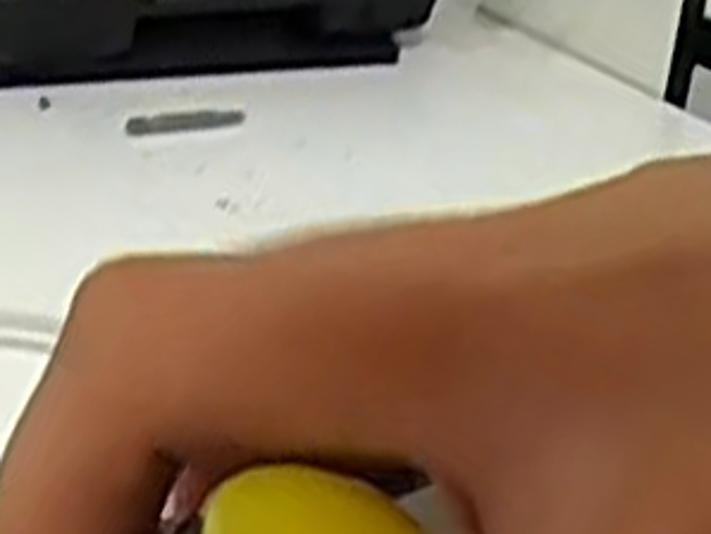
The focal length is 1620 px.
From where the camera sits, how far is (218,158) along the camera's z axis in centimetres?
62.6

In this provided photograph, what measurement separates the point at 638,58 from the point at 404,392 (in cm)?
61.8

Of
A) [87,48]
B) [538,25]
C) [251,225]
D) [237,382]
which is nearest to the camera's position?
[237,382]

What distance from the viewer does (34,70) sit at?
2.152ft

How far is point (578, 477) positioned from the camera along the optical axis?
13.1 centimetres

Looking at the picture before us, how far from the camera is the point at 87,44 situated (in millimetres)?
662

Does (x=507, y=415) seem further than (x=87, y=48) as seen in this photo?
No

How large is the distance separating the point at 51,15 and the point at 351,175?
13.7 cm

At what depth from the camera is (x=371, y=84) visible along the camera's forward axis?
2.343ft

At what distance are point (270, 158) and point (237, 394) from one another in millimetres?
509

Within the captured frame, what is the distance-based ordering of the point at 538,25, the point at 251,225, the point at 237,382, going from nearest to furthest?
the point at 237,382
the point at 251,225
the point at 538,25

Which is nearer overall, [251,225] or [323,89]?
[251,225]

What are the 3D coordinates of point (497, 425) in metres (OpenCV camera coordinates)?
(0.012, 0.013, 0.135)

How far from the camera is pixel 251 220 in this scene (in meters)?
0.600

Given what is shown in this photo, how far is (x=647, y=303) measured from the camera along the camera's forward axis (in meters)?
0.136

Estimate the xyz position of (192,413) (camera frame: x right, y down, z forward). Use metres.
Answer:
(-0.014, 0.012, 0.136)

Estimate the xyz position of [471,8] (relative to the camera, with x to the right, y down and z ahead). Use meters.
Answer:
(0.055, -0.124, 0.771)

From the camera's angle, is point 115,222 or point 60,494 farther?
point 115,222

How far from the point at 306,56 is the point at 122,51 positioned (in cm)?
8.2

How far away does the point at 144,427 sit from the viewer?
0.137m

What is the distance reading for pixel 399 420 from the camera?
135 mm

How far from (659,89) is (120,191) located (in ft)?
0.838
